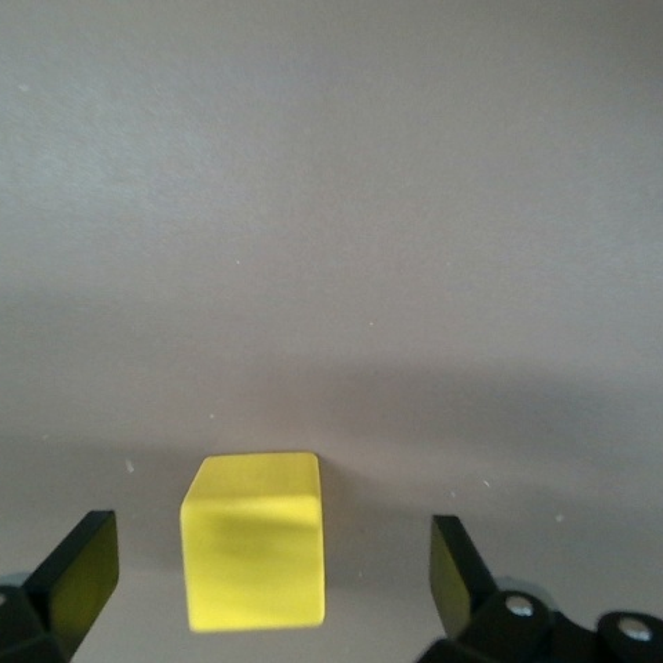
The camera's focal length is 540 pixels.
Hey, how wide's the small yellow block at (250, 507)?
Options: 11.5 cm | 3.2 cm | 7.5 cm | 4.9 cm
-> 4.9 cm
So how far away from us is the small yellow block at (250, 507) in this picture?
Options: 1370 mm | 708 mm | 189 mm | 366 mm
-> 189 mm
